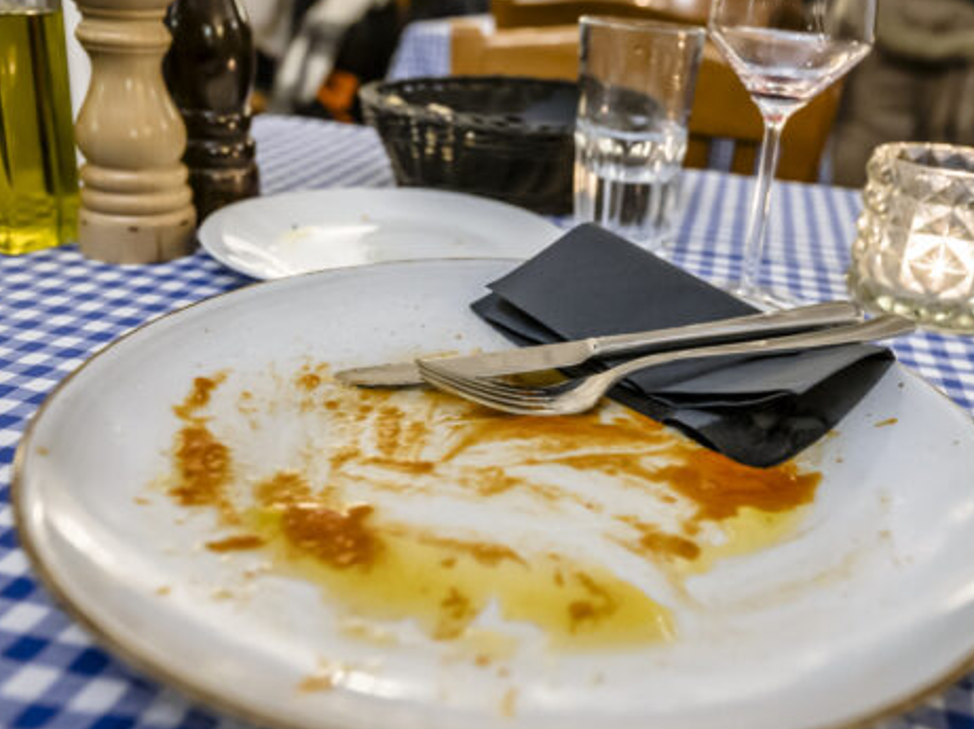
the silver knife-the second white plate at (366,231) closer to camera	The silver knife.
depth order the empty plate with food residue at (503,548) vs the black napkin at (679,389) - farther	The black napkin.
the silver fork depth value	35cm.
